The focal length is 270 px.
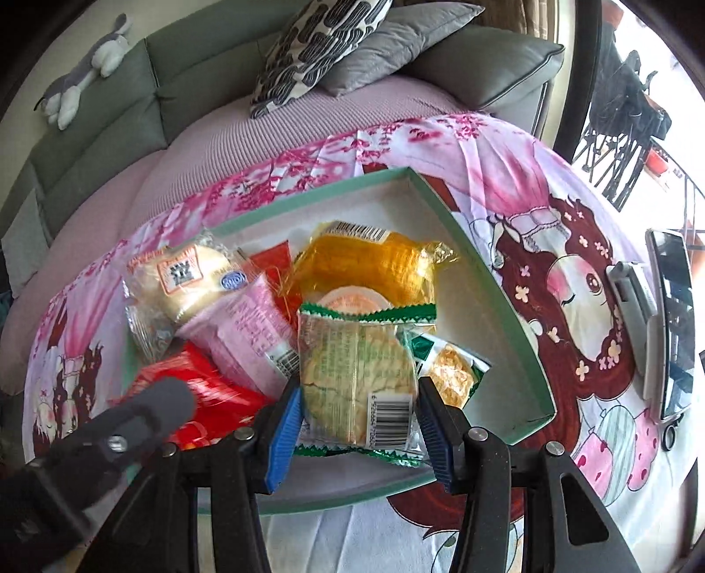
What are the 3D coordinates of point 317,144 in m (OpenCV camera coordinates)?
(-0.056, -0.232, 0.324)

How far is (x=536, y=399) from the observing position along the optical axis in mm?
129

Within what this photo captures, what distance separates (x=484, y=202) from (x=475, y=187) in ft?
0.078

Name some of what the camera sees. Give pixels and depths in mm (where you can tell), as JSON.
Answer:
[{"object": "box", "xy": [502, 304], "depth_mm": 152}, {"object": "clear cracker packet", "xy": [353, 370]}, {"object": "phone", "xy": [672, 322]}]

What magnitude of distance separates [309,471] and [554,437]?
15.7 cm

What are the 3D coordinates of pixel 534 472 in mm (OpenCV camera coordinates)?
(56, 51, 61)

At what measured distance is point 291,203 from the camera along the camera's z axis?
0.226 meters

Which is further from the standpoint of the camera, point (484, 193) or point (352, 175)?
point (352, 175)

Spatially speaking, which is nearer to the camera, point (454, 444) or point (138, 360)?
point (454, 444)

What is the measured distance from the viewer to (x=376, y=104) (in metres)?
0.367

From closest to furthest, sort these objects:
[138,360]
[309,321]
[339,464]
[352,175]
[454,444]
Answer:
1. [454,444]
2. [309,321]
3. [339,464]
4. [138,360]
5. [352,175]

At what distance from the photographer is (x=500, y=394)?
146 mm

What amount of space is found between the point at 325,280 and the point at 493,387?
12.8cm

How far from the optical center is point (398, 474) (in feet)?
0.444

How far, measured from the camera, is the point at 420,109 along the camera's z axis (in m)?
0.367

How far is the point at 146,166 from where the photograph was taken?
568 mm

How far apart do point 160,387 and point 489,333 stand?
0.597ft

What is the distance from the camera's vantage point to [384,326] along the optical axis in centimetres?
11.9
